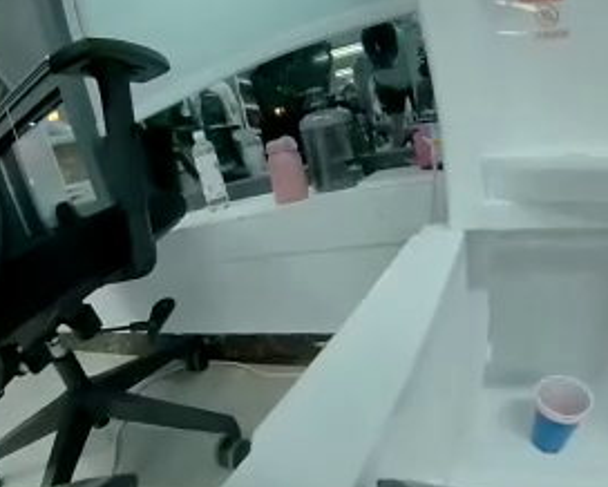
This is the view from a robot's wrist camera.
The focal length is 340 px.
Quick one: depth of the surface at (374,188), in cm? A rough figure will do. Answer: Maybe 61 centimetres.
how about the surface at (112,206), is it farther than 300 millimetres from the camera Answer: yep
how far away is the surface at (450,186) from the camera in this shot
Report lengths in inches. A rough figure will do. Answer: I'd estimate 10 inches.
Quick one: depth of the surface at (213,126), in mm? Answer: It's roughly 1112 millimetres from the lens.
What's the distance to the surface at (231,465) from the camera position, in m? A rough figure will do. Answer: Around 0.47 metres.
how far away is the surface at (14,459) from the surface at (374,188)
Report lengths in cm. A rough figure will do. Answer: About 103 centimetres apart.
